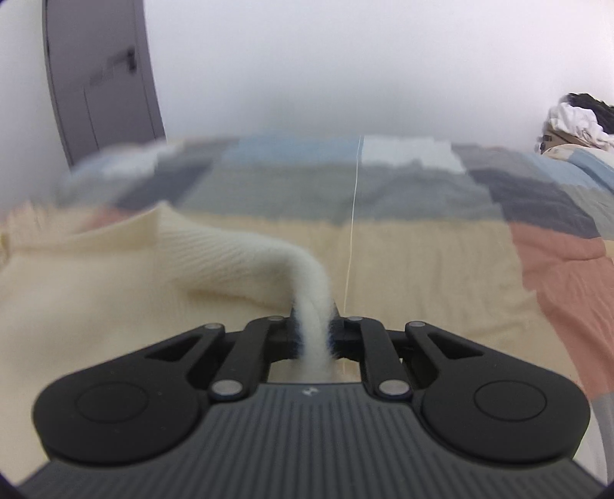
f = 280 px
What distance is pixel (423, 366) from the camera at? (in m) Return JSON.
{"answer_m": 0.070}
What distance is pixel (531, 192) from the camera at? (in m) Return JSON.
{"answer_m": 0.335}
What distance is pixel (147, 122) from the camera at? (in m) Return JSON.
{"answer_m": 1.183}
What distance is pixel (221, 374) from the camera at? (in m) Return JSON.
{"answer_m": 0.061}
What distance is pixel (340, 303) from the camera at? (in m) Return JSON.
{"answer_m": 0.227}
